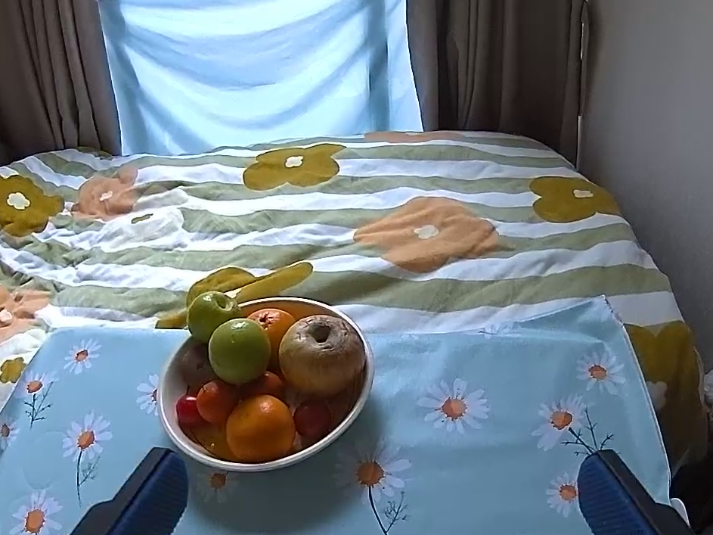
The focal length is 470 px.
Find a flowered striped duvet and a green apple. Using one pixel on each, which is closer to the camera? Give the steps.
Flowered striped duvet: pixel (443, 231), depth: about 91.5 cm
Green apple: pixel (241, 350), depth: about 36.3 cm
Compare the depths: 36.3 < 91.5
Answer: green apple
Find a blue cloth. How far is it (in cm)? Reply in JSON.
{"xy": [283, 54], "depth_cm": 136.5}
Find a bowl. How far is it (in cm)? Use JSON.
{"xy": [346, 405], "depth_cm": 38.7}
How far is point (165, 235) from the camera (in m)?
0.983
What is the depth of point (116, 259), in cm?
94.0
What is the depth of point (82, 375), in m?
0.445
